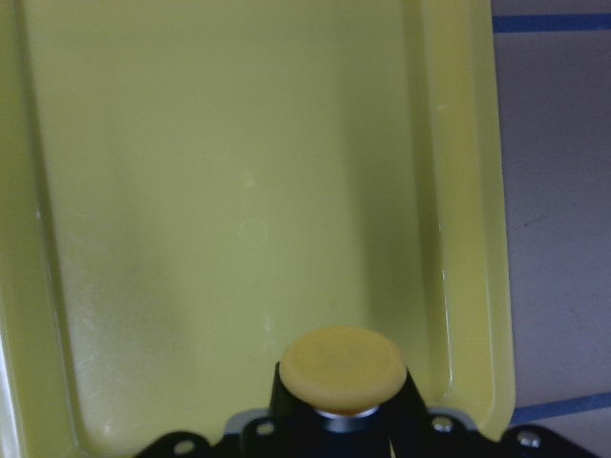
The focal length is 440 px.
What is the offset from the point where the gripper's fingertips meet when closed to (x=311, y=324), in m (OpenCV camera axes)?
(-0.009, -0.004, 0.091)

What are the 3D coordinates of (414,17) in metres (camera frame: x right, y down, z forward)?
(0.060, -0.119, 0.249)

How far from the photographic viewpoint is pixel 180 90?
23.6cm

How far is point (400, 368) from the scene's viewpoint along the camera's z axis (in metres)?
0.135

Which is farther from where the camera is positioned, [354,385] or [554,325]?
[554,325]

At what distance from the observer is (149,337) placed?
0.792ft

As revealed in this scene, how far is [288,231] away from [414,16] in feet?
0.459

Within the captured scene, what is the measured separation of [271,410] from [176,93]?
0.578ft

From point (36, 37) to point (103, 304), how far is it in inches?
5.55

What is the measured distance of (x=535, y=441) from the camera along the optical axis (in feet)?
0.334

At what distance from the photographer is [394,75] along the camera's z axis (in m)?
0.250

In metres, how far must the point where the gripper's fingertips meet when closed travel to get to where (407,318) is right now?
0.109

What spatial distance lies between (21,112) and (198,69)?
0.090 meters

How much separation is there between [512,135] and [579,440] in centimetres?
20.1

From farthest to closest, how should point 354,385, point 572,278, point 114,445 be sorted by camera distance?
point 572,278 > point 114,445 > point 354,385

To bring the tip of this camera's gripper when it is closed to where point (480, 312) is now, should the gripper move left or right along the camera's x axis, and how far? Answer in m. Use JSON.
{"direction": "right", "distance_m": 0.083}

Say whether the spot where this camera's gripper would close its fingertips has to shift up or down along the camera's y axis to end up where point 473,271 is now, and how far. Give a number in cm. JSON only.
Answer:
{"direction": "up", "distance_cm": 3.4}

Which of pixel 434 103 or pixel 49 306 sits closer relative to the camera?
pixel 49 306

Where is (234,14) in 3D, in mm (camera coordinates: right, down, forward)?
(-39, -114, 237)

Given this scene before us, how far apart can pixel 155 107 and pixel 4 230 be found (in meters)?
0.093

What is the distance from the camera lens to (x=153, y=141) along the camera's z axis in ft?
0.773

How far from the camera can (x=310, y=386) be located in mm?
127

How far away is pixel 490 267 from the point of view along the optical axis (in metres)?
0.238

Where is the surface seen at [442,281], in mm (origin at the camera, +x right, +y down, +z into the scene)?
(79, 30, 260)

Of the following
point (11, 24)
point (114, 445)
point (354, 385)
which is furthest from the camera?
point (114, 445)

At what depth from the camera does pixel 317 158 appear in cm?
24.7

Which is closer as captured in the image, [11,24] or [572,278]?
[11,24]
